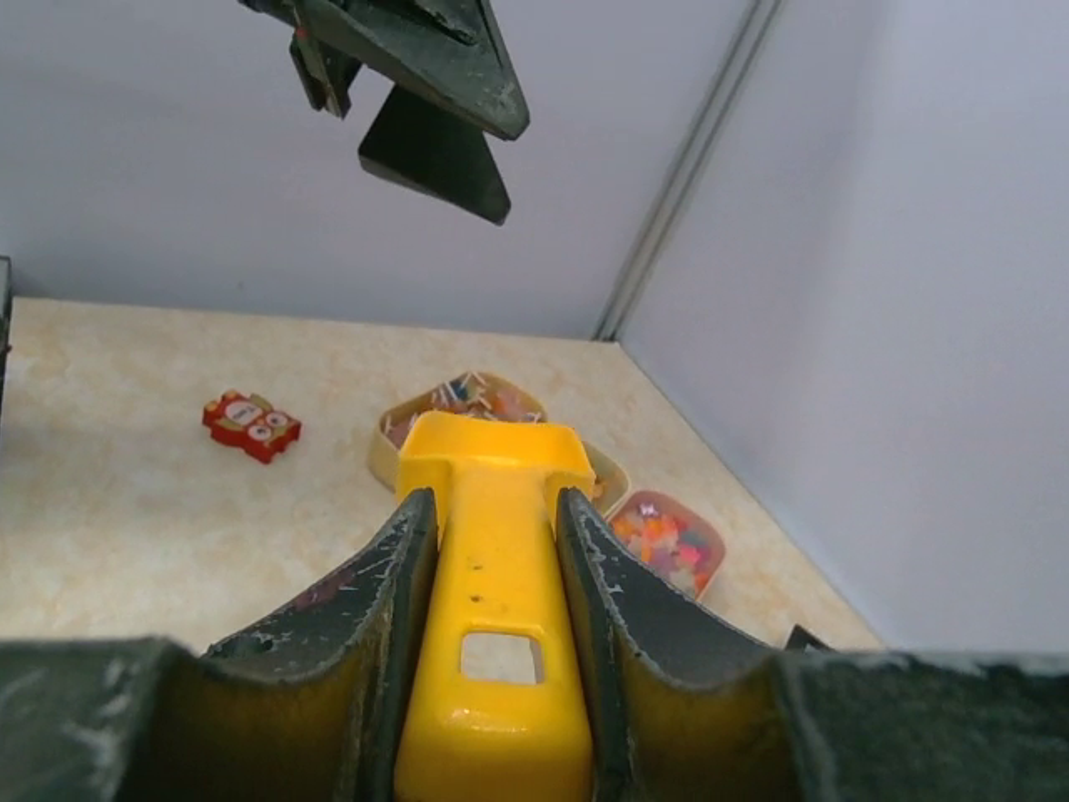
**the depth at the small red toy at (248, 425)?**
59.1 cm

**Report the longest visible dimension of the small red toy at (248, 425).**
7.4 cm

